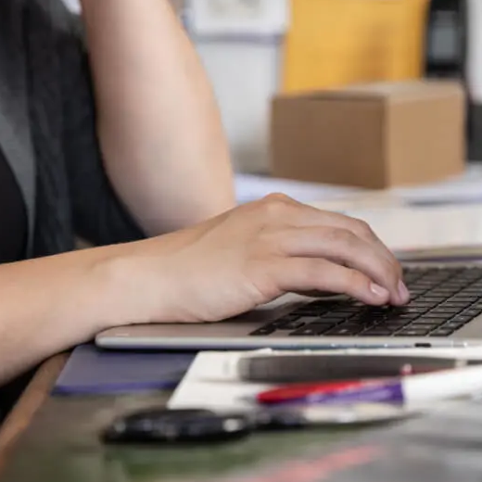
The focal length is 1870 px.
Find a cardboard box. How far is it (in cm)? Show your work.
Pixel: (370, 133)
Edge pixels: (271, 140), (462, 129)
Size in pixels = sqrt((462 - 271)**2 + (140 - 129)**2) = 191 px
Real size ~ 16.8 cm
Distance = focal length * real size / size in pixels = 1870 * 16.8 / 191 = 164.5 cm
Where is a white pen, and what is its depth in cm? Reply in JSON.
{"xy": [422, 386], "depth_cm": 81.9}
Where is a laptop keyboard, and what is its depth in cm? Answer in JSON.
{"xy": [414, 319], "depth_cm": 97.5}
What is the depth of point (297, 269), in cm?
98.2
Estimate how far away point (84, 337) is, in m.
0.973
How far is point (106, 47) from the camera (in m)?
1.278
